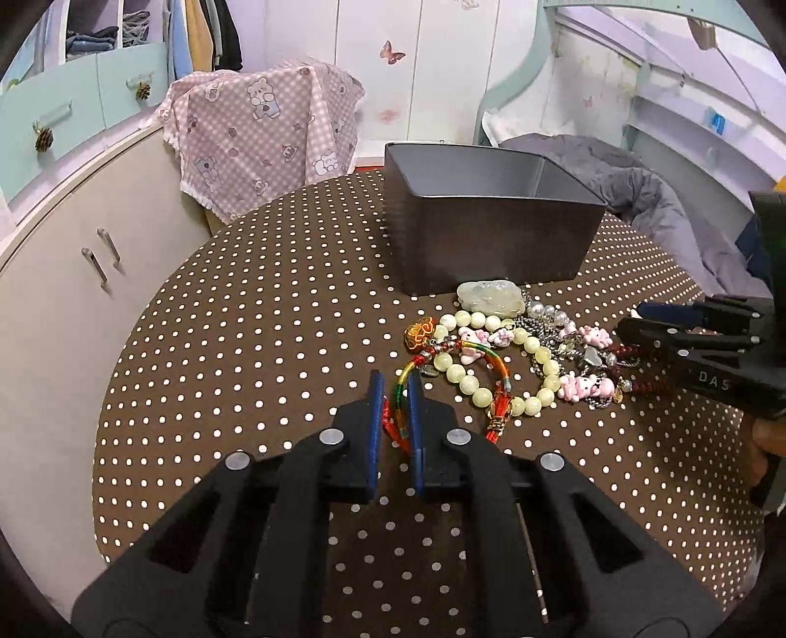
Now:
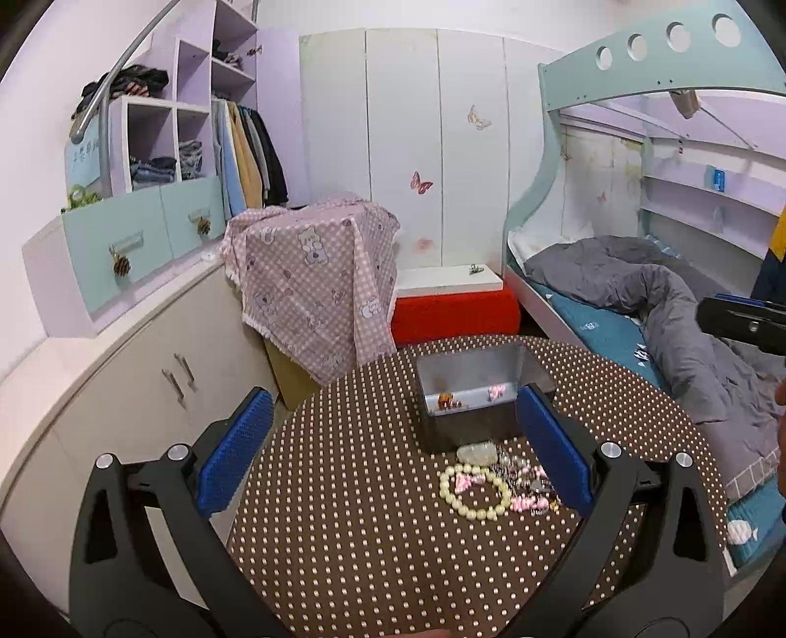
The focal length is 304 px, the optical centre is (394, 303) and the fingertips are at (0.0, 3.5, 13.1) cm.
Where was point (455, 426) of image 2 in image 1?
[449, 246]
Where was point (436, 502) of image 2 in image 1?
[429, 382]
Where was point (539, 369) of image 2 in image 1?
[568, 184]
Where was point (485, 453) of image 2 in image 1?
[503, 296]
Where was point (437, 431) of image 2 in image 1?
[422, 254]
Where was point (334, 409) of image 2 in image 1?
[272, 231]
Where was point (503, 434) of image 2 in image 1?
[523, 274]
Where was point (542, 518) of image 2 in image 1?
[605, 414]
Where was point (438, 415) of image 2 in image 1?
[430, 198]
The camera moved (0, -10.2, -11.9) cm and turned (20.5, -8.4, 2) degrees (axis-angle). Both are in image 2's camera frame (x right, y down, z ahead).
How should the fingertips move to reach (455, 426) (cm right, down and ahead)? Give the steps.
Same point in image 1: (449, 246)
Lens distortion: too large to triangulate
Depth by eye ≈ 27.2 cm
Right of the camera ≈ 5.8 cm
Down from the camera ≈ 11.9 cm
Offset = (right, down, depth) − fingertips = (5.8, 11.9, 27.2) − (0.0, 3.5, 13.1) = (5.8, 8.4, 14.1) cm
Between the fingers? no
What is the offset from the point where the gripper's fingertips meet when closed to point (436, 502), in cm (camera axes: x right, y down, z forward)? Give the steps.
Same point in image 1: (429, 382)
Lens distortion: too large to triangulate
Depth by eye ≈ 23.9 cm
Right of the camera ≈ 3.9 cm
Down from the camera ≈ 18.8 cm
Offset = (right, down, depth) − fingertips = (3.9, 18.8, 23.9) − (0.0, 3.5, 13.1) = (3.9, 15.3, 10.8) cm
Between the fingers? no
